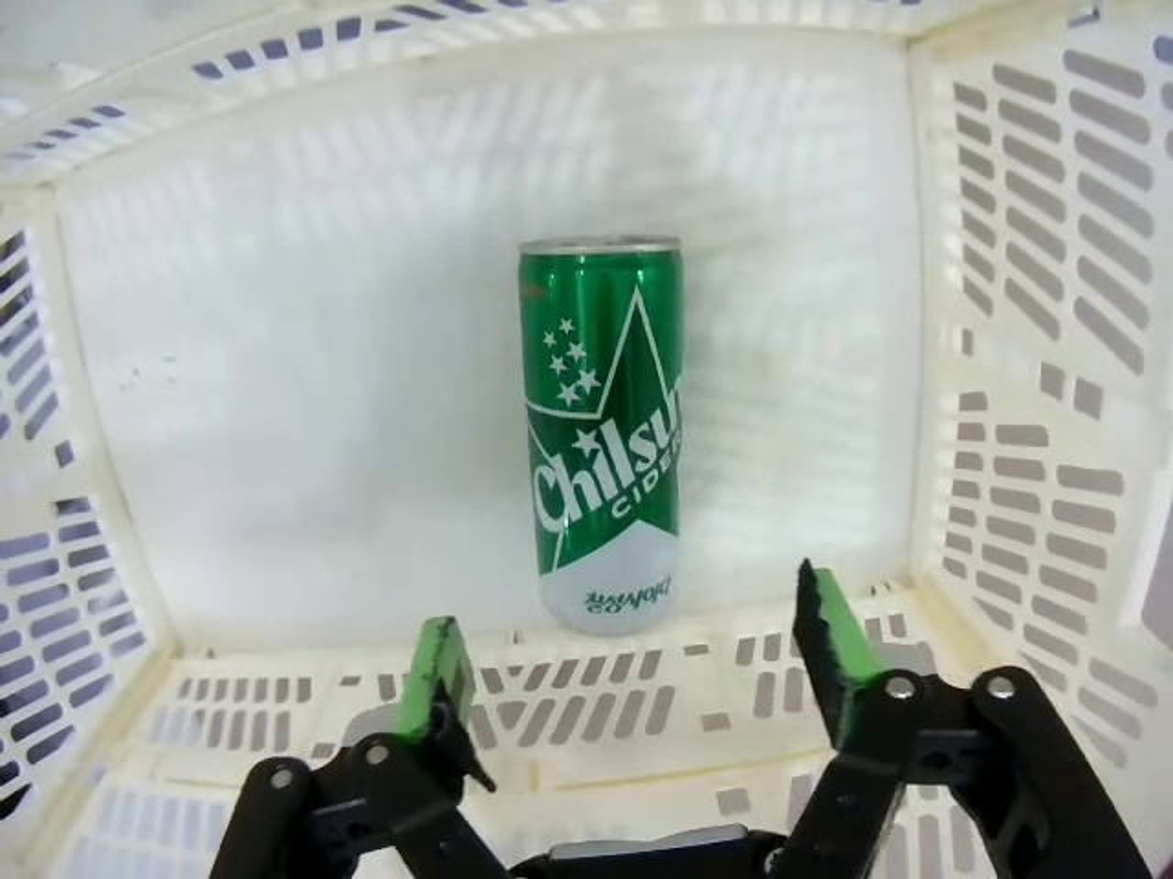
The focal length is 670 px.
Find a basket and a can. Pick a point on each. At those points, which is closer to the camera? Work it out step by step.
Basket: pixel (266, 209), depth ≈ 21.7 cm
Can: pixel (600, 297), depth ≈ 18.6 cm
Depths: 18.6 < 21.7
Closer to the camera: can
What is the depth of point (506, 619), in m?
0.283
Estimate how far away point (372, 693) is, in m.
0.257
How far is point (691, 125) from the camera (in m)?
0.212
